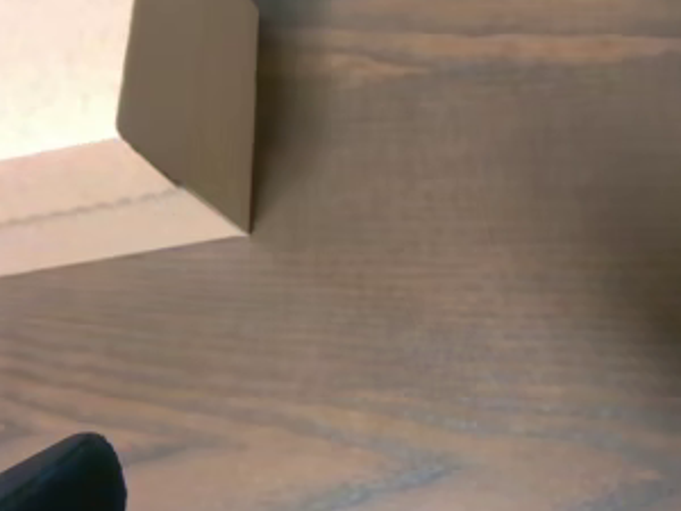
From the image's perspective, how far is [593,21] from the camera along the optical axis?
1.068ft

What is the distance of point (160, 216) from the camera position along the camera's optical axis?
1.078 feet

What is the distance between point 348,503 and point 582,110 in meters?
0.19

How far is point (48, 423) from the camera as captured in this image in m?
0.35

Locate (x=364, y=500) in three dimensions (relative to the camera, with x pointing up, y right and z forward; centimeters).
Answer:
(-9.4, 1.0, 29.0)

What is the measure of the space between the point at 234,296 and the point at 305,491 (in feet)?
0.30

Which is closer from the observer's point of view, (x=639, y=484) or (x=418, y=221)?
(x=639, y=484)

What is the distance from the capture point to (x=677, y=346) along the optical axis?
0.26 m

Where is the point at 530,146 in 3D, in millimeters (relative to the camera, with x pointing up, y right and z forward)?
(48, 84, 315)

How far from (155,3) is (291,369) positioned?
15.7 cm

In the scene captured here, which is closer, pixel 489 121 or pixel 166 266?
pixel 489 121

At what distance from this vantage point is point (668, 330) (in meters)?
0.27

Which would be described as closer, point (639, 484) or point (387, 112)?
point (639, 484)

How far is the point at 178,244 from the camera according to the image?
0.36 meters

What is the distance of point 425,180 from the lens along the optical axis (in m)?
0.33

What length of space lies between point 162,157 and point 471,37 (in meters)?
0.16

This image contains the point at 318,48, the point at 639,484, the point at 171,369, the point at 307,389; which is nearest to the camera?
the point at 639,484

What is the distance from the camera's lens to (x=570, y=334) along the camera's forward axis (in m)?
0.28

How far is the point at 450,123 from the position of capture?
1.097 feet

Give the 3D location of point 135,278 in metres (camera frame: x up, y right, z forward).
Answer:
(-0.010, -0.093, 0.366)

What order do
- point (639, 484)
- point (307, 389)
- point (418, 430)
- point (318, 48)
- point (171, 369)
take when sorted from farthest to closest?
point (318, 48), point (171, 369), point (307, 389), point (418, 430), point (639, 484)

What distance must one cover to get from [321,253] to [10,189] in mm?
122

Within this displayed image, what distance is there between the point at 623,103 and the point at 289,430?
0.651 ft
